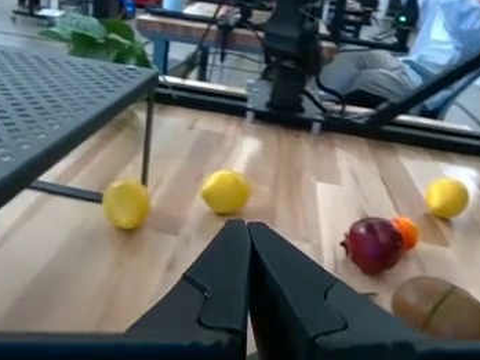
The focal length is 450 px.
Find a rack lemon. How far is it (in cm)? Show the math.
Position in the image: (446, 191)
Edge pixels: (447, 178), (447, 218)
Span in the image = 218 - 178 = 40 px
Physical span ≈ 4.5 cm
Distance from the camera = focal length * physical span / span in the image = 450 * 4.5 / 40 = 50.6 cm
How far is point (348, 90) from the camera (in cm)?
141.6
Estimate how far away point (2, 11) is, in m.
3.760
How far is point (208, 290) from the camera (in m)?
0.070
